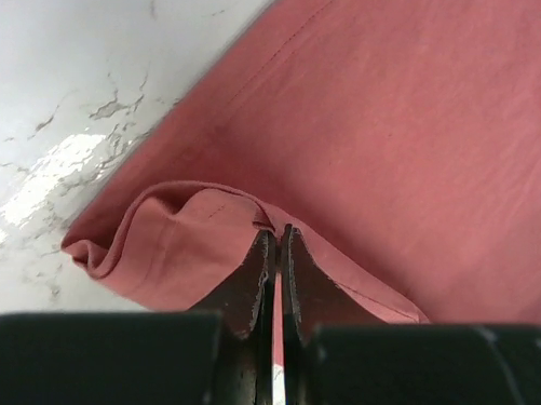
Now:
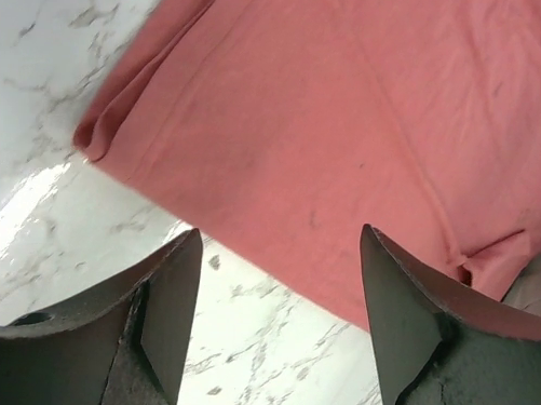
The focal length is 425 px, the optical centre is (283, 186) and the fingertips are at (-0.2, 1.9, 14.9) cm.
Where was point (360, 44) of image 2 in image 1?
[411, 125]
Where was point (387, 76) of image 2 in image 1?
[438, 154]
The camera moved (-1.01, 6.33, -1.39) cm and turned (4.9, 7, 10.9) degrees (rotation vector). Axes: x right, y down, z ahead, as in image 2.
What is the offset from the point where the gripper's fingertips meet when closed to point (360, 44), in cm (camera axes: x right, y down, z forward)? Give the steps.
In image 1: (411, 125)
Lens distortion: small
Corrected for the turn = (411, 125) rotated by (-4.9, -7, -10.9) degrees = (346, 145)
Shift in y = 145 - 44 = 101 px
Pixels from centre = 145 - 186 = -41 px
Depth = (focal length * move down - pixels from centre * move ahead) / shift = (425 * 6.33 - (-41) * (-1.39)) / 101 = (2690.25 - 56.99) / 101 = 2633.26 / 101 = 26.1 cm
Right of the camera = (x - centre x) * depth / focal length = (360 - 283) * 26.1 / 425 = 4.7 cm
Down from the camera = (y - centre y) * depth / focal length = (44 - 186) * 26.1 / 425 = -8.7 cm
Offset = (right, down, depth) - fingertips = (4.7, -8.7, 26.1) - (-0.2, 1.9, 14.9) = (4.9, -10.6, 11.2) cm
Is that point where the fingertips would close? no
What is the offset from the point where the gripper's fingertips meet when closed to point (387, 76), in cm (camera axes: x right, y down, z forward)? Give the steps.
In image 1: (438, 154)
Lens distortion: small
Corrected for the turn = (438, 154) rotated by (-4.9, -7, -10.9) degrees = (376, 168)
Shift in y = 168 - 76 = 92 px
Pixels from centre = 168 - 186 = -18 px
Depth = (focal length * move down - pixels from centre * move ahead) / shift = (425 * 6.33 - (-18) * (-1.39)) / 92 = (2690.25 - 25.02) / 92 = 2665.23 / 92 = 29.0 cm
Right of the camera = (x - centre x) * depth / focal length = (387 - 283) * 29.0 / 425 = 7.1 cm
Down from the camera = (y - centre y) * depth / focal length = (76 - 186) * 29.0 / 425 = -7.5 cm
Offset = (right, down, depth) - fingertips = (7.1, -7.5, 29.0) - (-0.2, 1.9, 14.9) = (7.3, -9.4, 14.1) cm
Is that point where the fingertips would close? no
